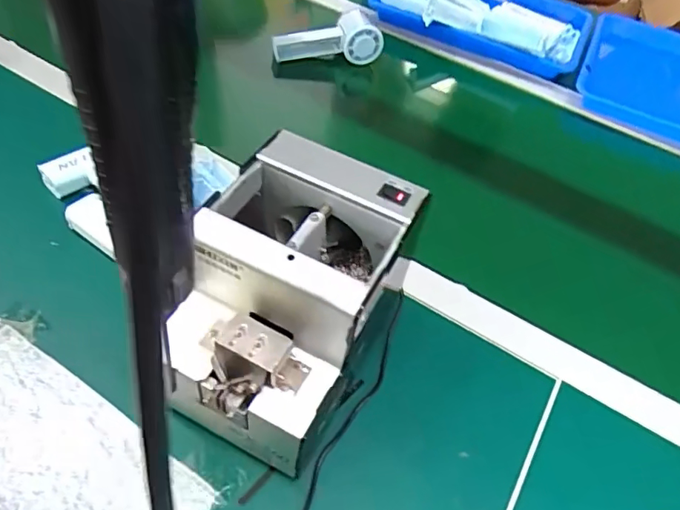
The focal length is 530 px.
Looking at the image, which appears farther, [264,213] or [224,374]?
[264,213]

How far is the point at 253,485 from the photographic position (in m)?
0.375

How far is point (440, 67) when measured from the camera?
2.687 ft

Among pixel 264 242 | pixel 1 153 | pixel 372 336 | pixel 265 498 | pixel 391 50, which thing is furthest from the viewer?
pixel 391 50

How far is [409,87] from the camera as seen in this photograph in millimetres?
844

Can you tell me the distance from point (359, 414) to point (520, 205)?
0.345 meters

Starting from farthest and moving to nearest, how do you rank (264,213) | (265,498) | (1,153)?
1. (1,153)
2. (264,213)
3. (265,498)

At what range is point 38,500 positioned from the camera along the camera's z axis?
13.82 inches

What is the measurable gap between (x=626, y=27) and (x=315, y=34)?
56.4 cm

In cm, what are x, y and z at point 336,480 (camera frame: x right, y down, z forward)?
(-0.3, 16.2, 38.2)

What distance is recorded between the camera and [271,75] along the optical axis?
759 millimetres

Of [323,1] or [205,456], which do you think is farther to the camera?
[323,1]

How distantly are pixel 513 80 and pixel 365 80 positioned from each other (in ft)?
0.732

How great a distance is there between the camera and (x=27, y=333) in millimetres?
431

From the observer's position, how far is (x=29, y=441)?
0.374 m

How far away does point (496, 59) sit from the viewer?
80.2 centimetres

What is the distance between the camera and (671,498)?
420 millimetres

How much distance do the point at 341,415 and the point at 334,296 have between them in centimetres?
14.3

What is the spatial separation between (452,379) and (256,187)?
228mm

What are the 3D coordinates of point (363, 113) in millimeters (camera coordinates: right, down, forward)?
(38, -226, 846)

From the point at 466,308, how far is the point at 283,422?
23.6 cm

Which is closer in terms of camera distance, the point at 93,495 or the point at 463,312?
the point at 93,495

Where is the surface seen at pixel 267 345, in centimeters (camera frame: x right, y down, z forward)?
(-4.5, 5.7, 33.2)
